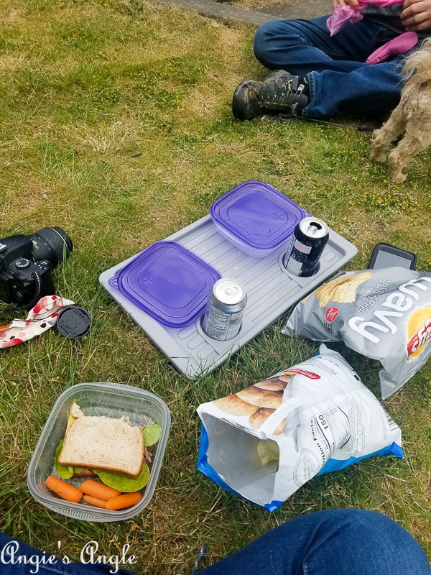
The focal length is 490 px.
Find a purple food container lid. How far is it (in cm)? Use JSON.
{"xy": [168, 283], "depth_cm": 83.8}
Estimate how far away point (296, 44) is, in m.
1.245
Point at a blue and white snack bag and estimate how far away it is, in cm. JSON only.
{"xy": [294, 430], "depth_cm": 62.0}
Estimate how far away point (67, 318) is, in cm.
78.3
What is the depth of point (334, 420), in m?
0.635
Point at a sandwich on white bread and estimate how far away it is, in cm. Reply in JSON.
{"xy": [102, 443], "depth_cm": 65.5}
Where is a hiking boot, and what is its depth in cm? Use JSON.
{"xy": [271, 95], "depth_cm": 118.3}
